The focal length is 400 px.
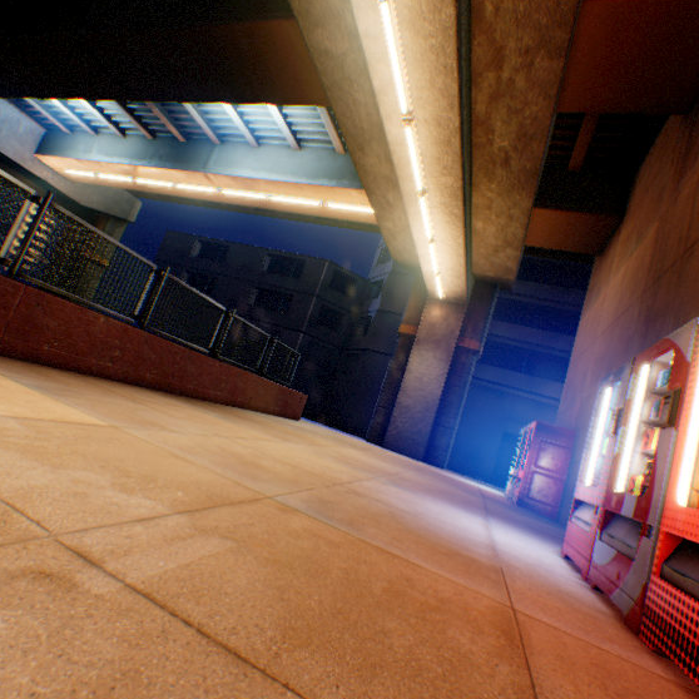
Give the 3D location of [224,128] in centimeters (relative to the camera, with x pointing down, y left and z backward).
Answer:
(-823, 466, -1475)

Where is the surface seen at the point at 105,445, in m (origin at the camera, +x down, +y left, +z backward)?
(0.61, 1.56, -2.52)

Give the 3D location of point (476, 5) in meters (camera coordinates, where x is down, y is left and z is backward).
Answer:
(-4.97, -1.83, -5.82)

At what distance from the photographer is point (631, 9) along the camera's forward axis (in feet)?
19.8

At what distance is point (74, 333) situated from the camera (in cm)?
570

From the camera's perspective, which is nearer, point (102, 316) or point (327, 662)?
point (327, 662)

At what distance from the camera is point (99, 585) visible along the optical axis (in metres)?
1.10

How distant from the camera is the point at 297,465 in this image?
432 centimetres

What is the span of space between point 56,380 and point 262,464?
8.99 feet

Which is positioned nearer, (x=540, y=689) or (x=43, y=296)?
(x=540, y=689)

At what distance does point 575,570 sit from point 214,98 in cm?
1273

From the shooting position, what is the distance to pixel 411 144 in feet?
25.9

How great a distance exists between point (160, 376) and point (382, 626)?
23.1 feet

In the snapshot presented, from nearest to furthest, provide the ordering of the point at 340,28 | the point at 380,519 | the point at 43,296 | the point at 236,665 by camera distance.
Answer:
1. the point at 236,665
2. the point at 380,519
3. the point at 43,296
4. the point at 340,28

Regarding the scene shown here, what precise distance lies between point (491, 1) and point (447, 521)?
6.93m

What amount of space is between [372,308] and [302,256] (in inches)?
286

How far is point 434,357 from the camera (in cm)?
1533

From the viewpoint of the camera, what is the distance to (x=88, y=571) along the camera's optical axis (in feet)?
3.75

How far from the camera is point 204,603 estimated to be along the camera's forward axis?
1195 millimetres

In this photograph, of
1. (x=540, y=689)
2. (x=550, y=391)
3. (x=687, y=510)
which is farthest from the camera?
(x=550, y=391)

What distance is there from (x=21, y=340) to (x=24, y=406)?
306cm

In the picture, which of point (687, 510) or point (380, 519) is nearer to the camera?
point (687, 510)

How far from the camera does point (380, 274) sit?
30.7m
